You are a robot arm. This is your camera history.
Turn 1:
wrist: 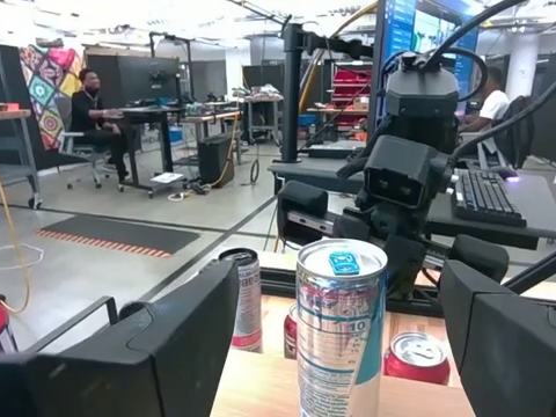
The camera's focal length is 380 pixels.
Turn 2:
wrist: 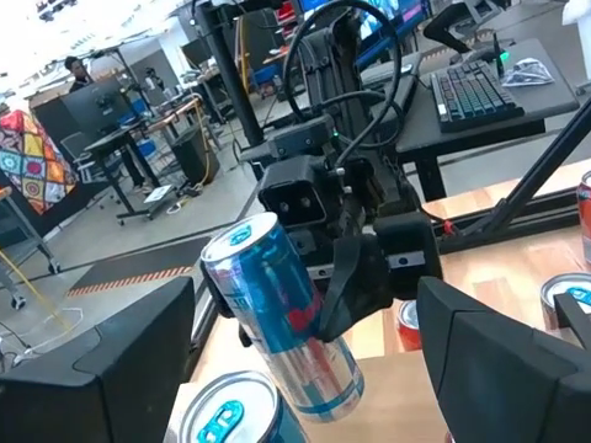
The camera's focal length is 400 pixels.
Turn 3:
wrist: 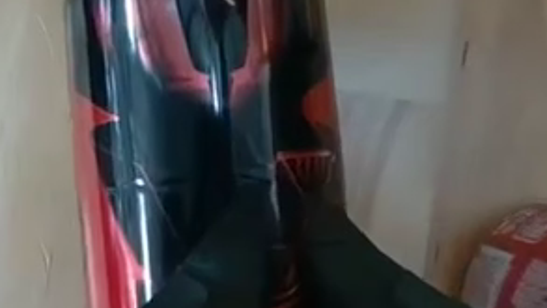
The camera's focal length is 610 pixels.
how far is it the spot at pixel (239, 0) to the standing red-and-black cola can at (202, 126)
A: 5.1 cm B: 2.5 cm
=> B
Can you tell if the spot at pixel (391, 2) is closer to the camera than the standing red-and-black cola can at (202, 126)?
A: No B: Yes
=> A
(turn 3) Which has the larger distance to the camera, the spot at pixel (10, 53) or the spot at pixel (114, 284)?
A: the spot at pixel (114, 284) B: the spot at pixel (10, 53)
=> B
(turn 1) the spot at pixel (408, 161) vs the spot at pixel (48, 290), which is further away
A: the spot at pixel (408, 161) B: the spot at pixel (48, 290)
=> B
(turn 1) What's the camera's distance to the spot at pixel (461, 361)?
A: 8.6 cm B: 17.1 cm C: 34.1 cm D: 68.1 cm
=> A
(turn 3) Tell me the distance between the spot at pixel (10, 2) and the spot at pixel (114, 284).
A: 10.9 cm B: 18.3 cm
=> A
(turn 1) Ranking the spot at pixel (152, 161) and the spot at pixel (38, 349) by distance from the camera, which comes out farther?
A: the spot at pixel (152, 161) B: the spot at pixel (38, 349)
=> A
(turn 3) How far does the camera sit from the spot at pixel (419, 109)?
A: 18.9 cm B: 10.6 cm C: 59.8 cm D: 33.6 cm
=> A
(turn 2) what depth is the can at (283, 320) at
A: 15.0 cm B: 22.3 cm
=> B
